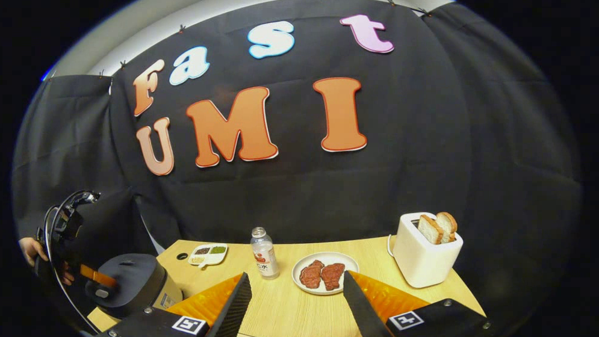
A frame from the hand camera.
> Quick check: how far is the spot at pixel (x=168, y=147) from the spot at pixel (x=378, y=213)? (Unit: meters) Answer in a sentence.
Between the spot at pixel (x=168, y=147) and the spot at pixel (x=378, y=213), the distance is 1.008 m.
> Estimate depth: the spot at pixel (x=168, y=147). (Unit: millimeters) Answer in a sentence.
The spot at pixel (x=168, y=147) appears at a camera distance of 785 mm.
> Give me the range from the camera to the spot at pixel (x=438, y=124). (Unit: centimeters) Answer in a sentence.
Looking through the camera, the spot at pixel (x=438, y=124) is about 60.5 cm away.
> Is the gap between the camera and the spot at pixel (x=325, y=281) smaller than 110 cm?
yes
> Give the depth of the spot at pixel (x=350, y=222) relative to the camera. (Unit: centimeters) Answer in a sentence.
Looking through the camera, the spot at pixel (x=350, y=222) is about 72.8 cm away.
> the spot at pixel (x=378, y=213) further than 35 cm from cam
yes
